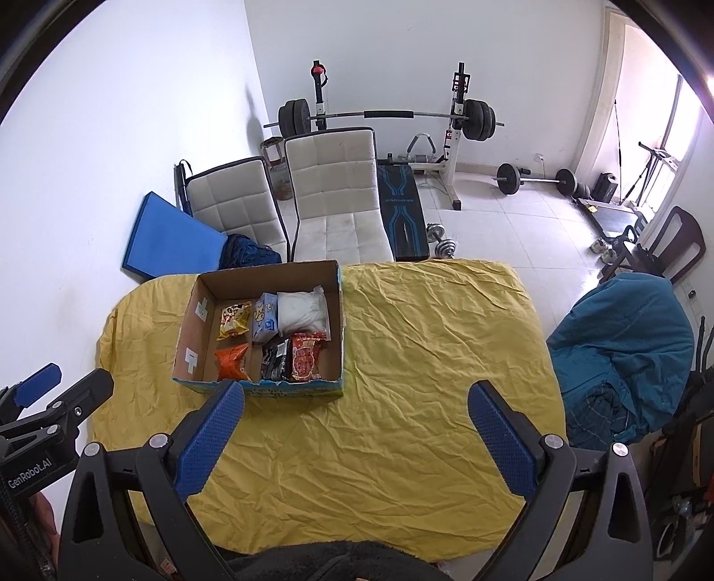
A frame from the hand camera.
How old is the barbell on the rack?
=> The photo can't show how old the barbell is.
Checking: how far is the orange pack at pixel [232, 359] from my camera right now? I need it in m. Use a full sentence.
=> The orange pack at pixel [232, 359] appears at a camera distance of 0.503m.
Where along the depth axis is the point at [425, 352], counting from the camera? I need it in m. Use a full sentence.
=> From the lens, the point at [425, 352] is about 0.552m away.
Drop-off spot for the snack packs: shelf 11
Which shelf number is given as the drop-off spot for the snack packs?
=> The snack packs should go on shelf 11.
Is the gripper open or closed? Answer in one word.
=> Open
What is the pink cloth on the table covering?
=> The cloth covering the table is yellow, not pink.
